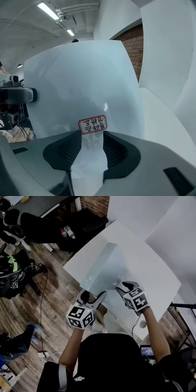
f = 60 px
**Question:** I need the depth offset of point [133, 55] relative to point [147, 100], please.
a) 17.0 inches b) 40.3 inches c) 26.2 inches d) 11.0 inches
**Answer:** a

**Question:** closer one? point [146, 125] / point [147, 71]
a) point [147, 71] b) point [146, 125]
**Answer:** b

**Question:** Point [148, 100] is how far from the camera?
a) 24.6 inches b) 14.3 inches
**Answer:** b

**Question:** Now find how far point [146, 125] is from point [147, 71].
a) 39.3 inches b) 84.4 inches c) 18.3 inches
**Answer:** c

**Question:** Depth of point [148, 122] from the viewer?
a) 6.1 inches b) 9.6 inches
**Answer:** b

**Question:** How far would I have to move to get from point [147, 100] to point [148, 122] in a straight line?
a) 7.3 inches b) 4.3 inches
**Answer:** a

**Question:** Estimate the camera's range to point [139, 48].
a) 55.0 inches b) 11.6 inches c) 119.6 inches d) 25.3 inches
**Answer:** d

